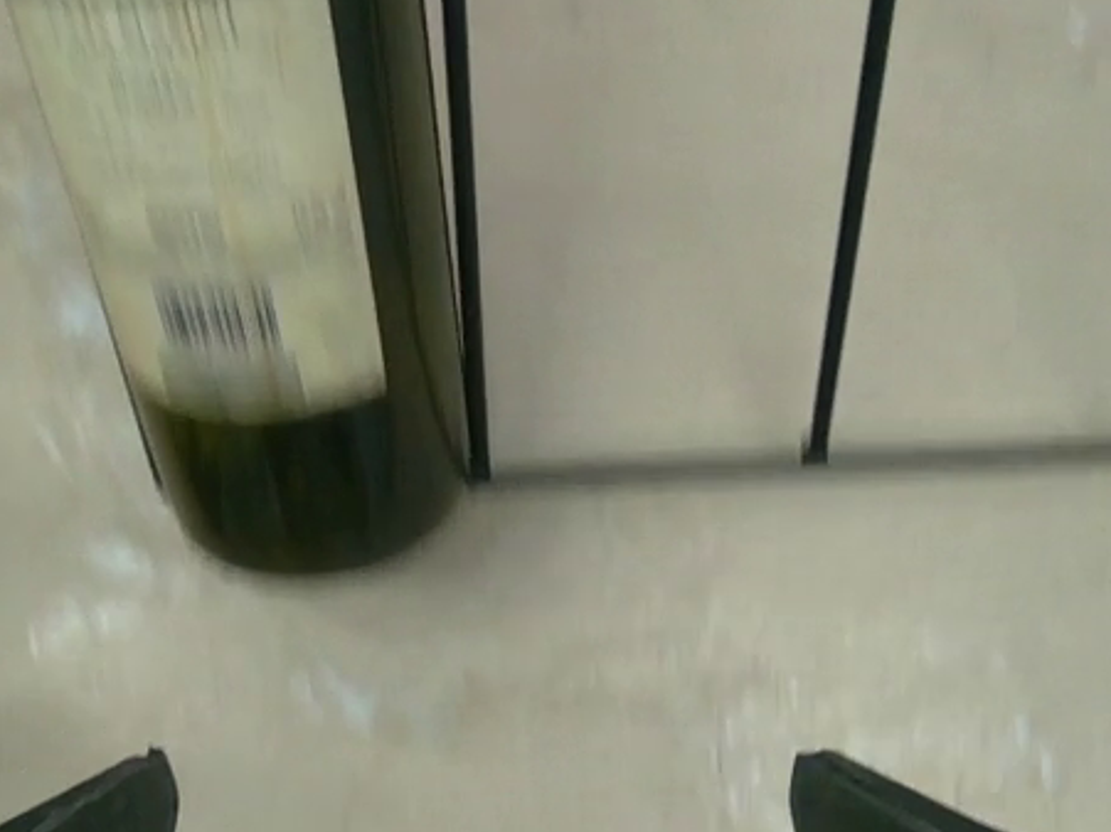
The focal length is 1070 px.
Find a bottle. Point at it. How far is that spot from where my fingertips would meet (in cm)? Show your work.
Where the fingertips would meet: pixel (482, 774), depth ≈ 14.6 cm
Bottle: pixel (222, 35), depth ≈ 17.0 cm
Ahead = object depth − fingertip depth = 17.0 − 14.6 = 2.4 cm
Right of the fingertips ≈ -4.2 cm
Down from the fingertips ≈ -11.2 cm
Total distance = √(ahead² + right² + down²) = √(2.4² + (-4.2)² + (-11.2)²) = 12.2 cm
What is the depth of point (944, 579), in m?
0.288
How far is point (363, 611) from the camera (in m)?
0.291
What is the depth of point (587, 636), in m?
0.289
